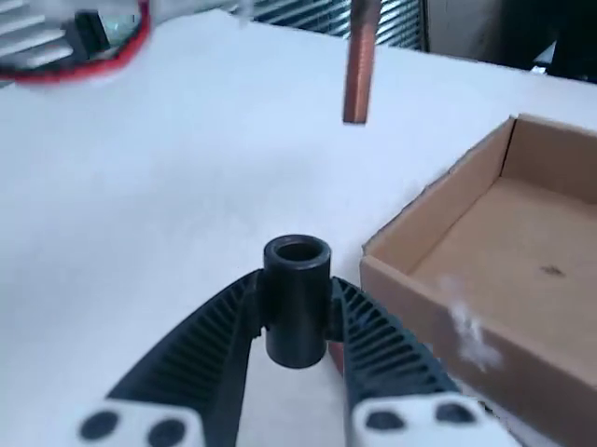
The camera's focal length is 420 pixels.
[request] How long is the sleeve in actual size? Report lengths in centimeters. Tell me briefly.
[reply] The actual length of the sleeve is close to 4.0 cm.
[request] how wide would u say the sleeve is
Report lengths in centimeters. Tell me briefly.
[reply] A gripper closing on the sleeve needs an opening of about 1.9 cm.
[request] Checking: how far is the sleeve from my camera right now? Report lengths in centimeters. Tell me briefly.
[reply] The distance from the camera to the sleeve is 11.9 cm.
